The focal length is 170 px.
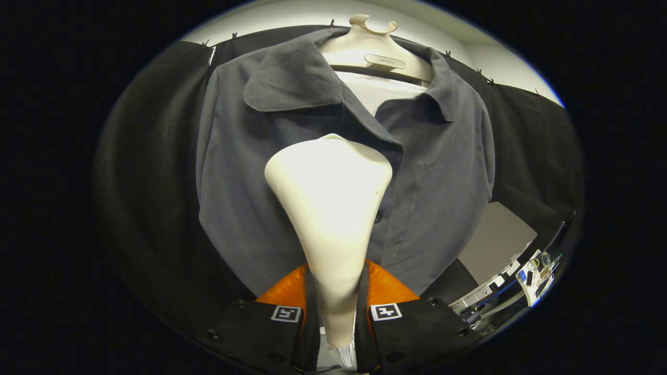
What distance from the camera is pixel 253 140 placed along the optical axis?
0.507 ft

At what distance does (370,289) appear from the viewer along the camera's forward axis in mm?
94

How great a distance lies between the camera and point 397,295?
82 mm

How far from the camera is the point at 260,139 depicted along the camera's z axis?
0.156 metres

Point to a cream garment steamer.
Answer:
[329,198]

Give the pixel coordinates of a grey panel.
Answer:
(495,239)

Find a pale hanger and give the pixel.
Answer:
(376,47)

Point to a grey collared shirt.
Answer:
[250, 172]
